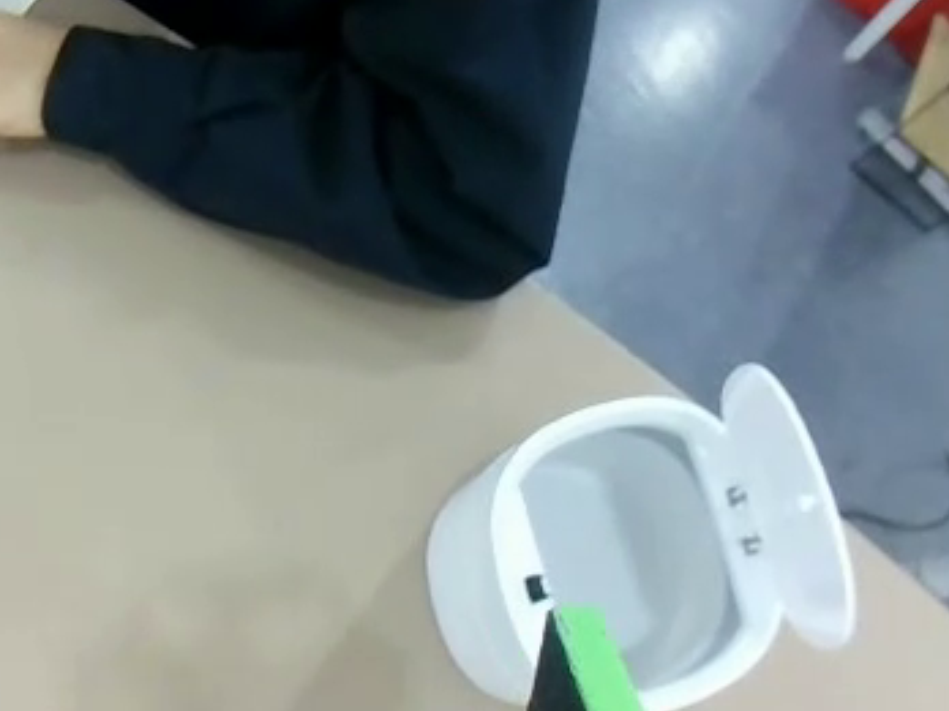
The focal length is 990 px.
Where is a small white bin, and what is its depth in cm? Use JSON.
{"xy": [655, 513], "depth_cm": 50.1}
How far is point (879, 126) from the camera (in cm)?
172.4
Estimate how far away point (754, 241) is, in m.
1.629
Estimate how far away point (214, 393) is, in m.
0.533
